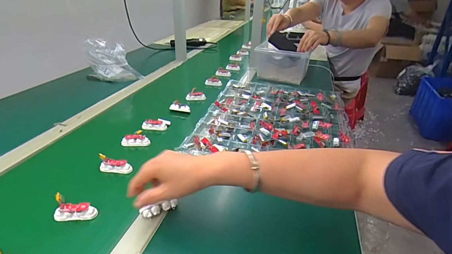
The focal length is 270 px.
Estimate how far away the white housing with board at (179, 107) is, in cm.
77.9
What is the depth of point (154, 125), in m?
0.69
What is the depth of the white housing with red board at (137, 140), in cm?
62.3
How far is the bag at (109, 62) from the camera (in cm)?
94.6
